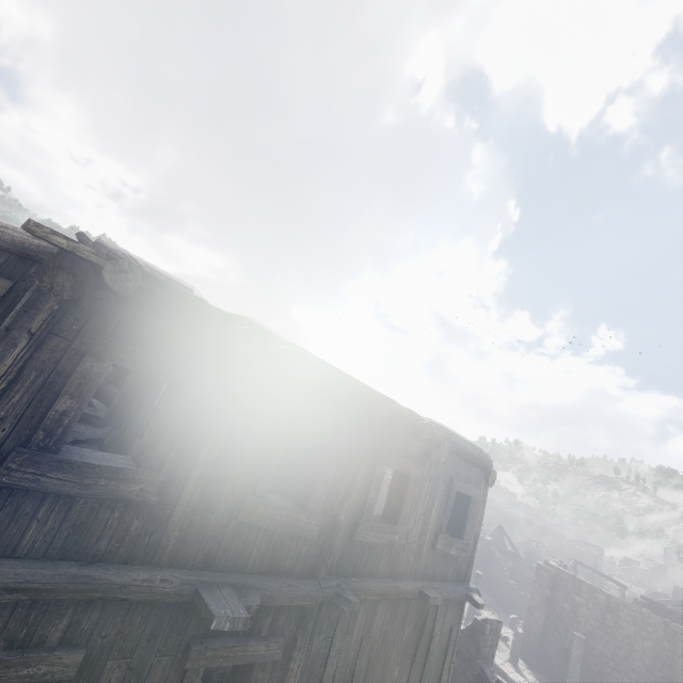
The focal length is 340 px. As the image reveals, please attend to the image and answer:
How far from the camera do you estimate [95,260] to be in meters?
2.83

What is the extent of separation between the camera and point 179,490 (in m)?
3.84

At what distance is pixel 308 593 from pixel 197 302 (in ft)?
14.3

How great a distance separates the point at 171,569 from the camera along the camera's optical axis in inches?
147

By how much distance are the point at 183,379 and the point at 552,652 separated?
113ft

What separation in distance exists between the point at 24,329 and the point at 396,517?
5.92 meters

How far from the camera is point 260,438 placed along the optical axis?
450cm

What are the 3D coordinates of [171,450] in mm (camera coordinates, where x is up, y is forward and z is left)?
(-1215, 3793, 1891)

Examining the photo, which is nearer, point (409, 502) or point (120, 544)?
point (120, 544)

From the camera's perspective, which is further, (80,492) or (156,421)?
(156,421)

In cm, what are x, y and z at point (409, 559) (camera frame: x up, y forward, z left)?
(-407, 638, -127)

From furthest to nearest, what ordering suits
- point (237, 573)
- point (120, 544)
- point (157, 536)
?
1. point (237, 573)
2. point (157, 536)
3. point (120, 544)

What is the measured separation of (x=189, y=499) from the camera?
3.90 m

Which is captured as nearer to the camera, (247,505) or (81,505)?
(81,505)

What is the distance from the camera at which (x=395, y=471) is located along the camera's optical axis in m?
6.61

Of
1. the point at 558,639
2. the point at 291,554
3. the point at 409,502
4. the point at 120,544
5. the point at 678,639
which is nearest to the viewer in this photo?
the point at 120,544

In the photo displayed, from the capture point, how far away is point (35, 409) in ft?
10.0

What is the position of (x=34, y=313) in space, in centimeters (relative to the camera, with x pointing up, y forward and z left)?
(25, 304, 274)

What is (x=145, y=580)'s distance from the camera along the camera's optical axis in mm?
3488

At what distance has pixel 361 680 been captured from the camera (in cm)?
546

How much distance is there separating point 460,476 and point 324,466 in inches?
152

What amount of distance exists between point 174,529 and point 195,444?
92 cm

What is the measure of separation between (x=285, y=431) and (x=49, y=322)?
2840 millimetres
